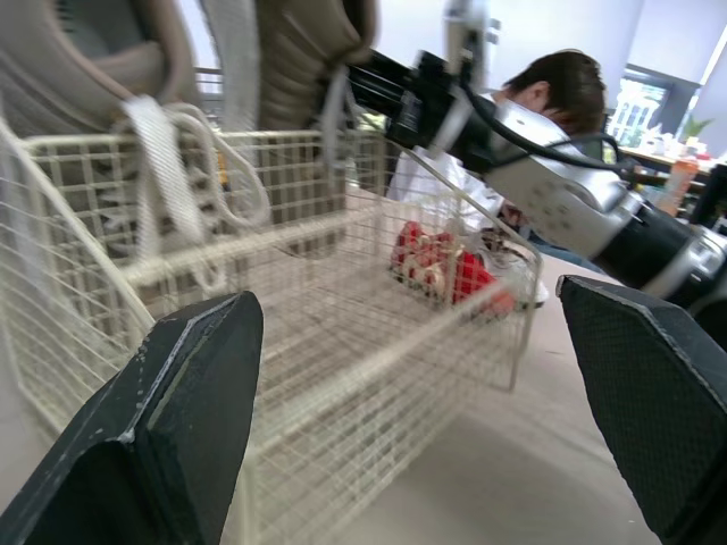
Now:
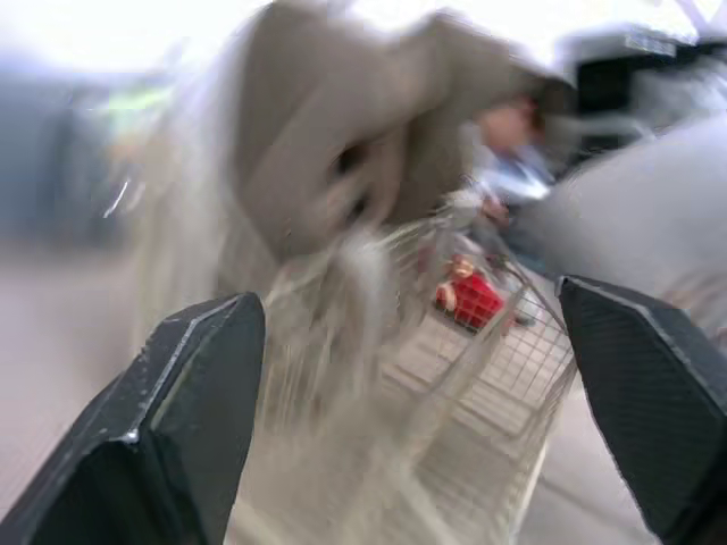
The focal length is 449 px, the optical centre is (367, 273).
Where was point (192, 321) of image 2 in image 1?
on the gripper
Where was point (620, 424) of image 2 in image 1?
on the gripper
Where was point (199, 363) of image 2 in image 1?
on the gripper
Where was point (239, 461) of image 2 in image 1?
on the gripper
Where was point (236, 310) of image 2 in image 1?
on the gripper
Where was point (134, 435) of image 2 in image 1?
on the gripper
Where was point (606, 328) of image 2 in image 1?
on the gripper
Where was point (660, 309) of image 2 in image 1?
on the gripper
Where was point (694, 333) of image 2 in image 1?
on the gripper
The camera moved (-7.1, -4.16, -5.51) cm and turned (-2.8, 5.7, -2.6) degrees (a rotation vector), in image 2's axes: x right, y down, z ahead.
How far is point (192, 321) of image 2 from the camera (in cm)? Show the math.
Match in image 1: it moves with the camera, so can't triangulate
Estimated depth ≈ 7.2 cm
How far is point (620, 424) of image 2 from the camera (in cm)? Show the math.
Match in image 1: it moves with the camera, so can't triangulate
Estimated depth ≈ 7.6 cm
